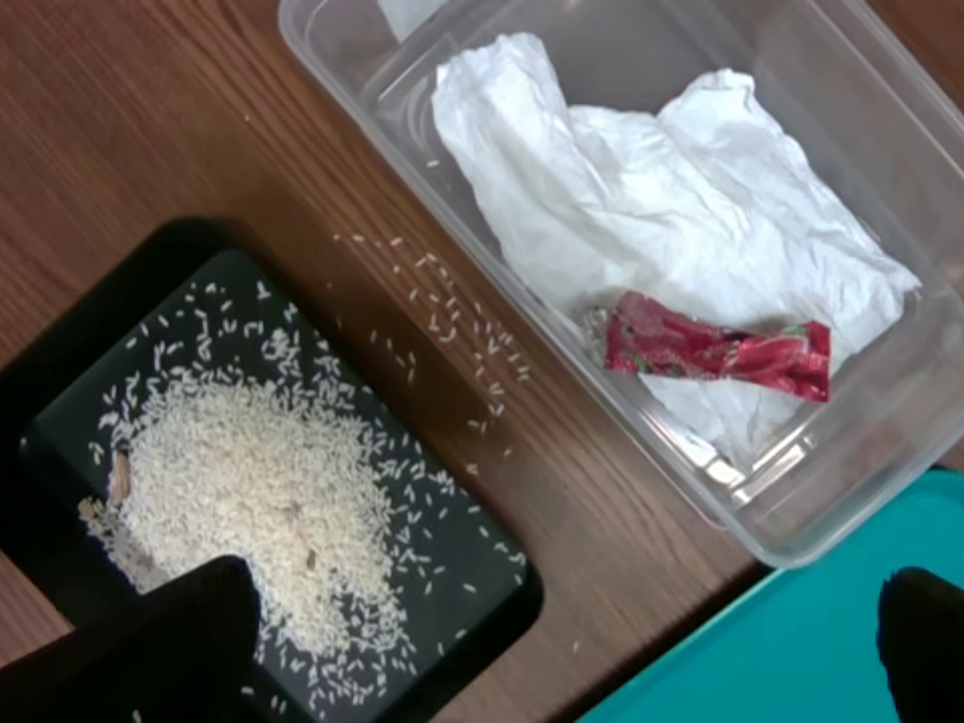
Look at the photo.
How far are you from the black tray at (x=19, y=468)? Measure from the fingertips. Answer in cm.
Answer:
40cm
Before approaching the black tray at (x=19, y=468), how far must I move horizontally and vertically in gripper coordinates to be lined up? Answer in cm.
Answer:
left: 30cm, down: 13cm
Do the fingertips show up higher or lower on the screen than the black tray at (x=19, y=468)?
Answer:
lower
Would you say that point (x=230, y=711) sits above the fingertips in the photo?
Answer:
no
